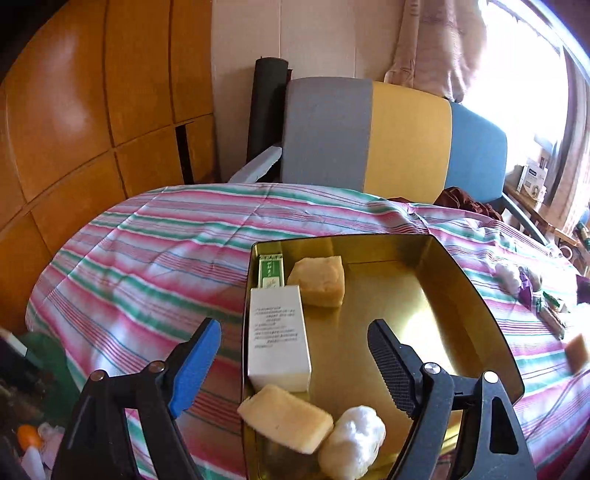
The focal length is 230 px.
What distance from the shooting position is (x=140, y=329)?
9.20 inches

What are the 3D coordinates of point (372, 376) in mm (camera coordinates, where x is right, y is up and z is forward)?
(81, -121, 199)

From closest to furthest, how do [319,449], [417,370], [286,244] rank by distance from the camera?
1. [417,370]
2. [319,449]
3. [286,244]

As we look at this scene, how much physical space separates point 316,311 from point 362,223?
0.22 metres

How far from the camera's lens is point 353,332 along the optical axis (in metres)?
0.24

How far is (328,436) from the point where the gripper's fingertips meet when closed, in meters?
0.10

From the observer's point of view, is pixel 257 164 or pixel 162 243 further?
pixel 257 164

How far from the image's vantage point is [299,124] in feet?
2.81

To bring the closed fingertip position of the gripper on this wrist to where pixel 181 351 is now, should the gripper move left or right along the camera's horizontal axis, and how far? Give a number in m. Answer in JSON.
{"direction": "left", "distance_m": 0.046}

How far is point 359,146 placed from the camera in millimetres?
836

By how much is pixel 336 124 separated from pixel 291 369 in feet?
3.09

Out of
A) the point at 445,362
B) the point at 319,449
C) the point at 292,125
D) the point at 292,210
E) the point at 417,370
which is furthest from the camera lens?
the point at 292,125

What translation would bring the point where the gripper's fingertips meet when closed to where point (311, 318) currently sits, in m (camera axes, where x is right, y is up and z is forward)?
(0.021, -0.035, 0.127)

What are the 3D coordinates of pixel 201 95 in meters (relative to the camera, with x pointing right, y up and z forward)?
(-0.496, 0.881, 0.918)

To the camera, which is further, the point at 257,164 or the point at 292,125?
the point at 292,125

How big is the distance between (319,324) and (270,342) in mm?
87

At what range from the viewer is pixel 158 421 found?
4.5 centimetres

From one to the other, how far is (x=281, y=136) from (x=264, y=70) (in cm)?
37.3

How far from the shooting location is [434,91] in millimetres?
683

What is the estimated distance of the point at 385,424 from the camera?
157 mm

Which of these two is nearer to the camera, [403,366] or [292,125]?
[403,366]

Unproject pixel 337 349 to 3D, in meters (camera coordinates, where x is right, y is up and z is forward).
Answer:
(0.048, -0.097, 0.225)

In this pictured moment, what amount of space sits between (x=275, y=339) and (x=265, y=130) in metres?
1.02

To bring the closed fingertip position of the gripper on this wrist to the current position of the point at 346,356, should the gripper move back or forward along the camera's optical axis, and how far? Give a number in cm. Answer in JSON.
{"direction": "forward", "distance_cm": 8.7}

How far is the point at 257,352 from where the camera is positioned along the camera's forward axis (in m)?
0.17

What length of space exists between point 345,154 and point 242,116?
0.68 m

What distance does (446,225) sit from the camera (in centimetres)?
40.2
